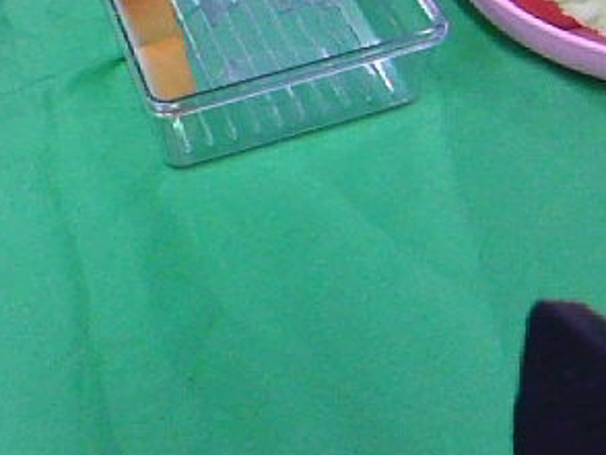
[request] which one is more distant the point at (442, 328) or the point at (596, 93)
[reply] point at (596, 93)
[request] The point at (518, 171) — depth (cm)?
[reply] 45
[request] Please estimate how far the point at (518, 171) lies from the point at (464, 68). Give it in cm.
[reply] 6
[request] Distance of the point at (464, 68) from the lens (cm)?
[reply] 49
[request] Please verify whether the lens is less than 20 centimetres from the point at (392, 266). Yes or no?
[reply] No.
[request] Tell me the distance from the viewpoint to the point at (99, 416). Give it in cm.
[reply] 38
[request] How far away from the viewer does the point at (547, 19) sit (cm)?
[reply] 49
